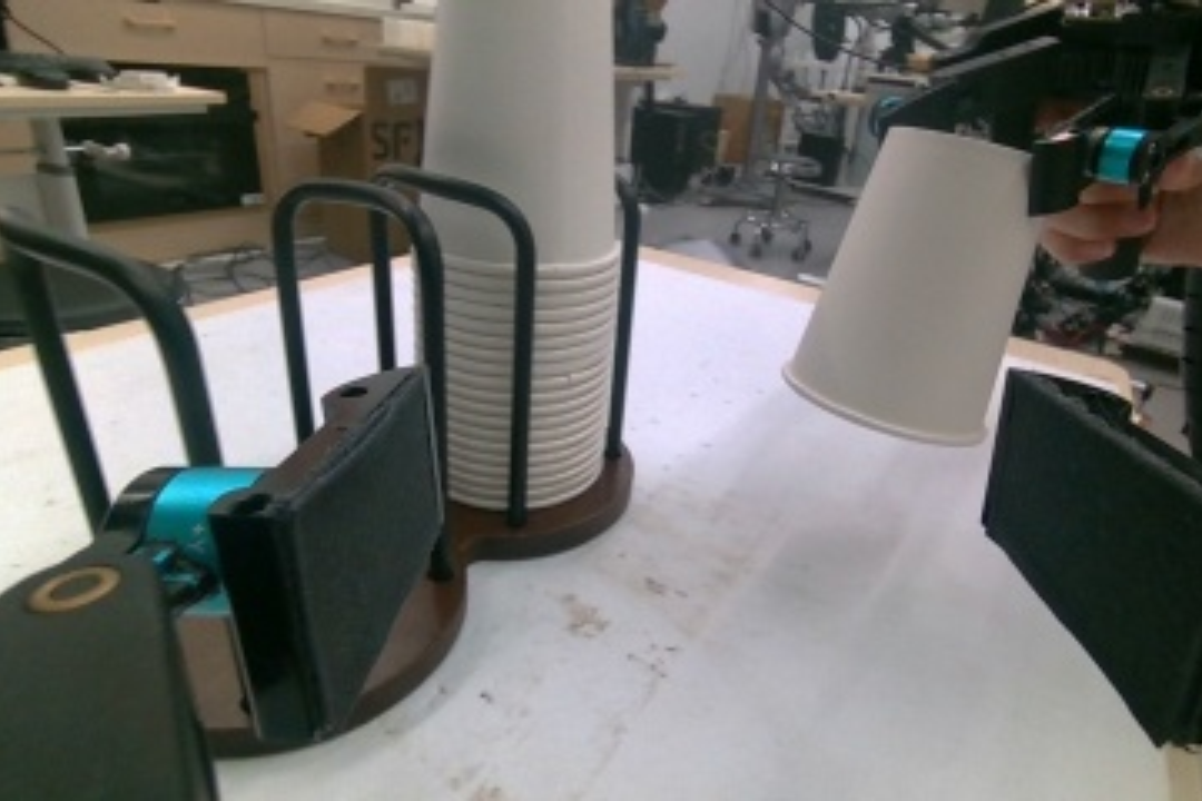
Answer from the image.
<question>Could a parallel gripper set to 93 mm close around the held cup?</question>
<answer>Yes</answer>
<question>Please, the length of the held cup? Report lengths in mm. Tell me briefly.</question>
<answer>It comes to about 96 mm.</answer>
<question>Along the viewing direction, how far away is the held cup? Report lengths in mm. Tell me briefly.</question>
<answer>Roughly 235 mm.</answer>
